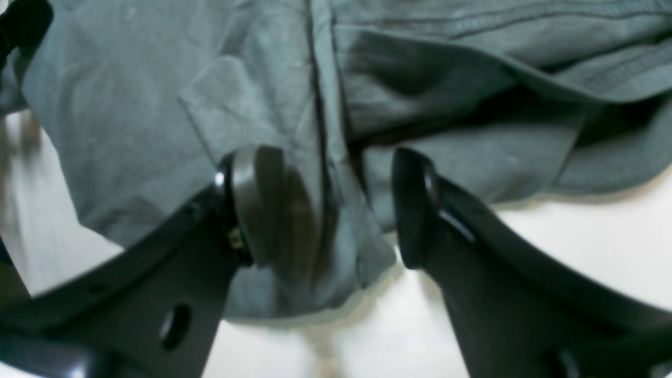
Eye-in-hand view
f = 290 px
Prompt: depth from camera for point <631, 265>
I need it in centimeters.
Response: It's 11.0 centimeters away.

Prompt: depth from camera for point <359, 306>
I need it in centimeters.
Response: It's 14.6 centimeters away.

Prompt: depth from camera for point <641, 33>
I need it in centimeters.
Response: It's 9.9 centimeters away.

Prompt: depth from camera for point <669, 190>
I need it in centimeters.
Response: It's 10.7 centimeters away.

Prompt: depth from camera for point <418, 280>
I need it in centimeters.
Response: It's 13.7 centimeters away.

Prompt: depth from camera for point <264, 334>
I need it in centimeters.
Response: It's 16.1 centimeters away.

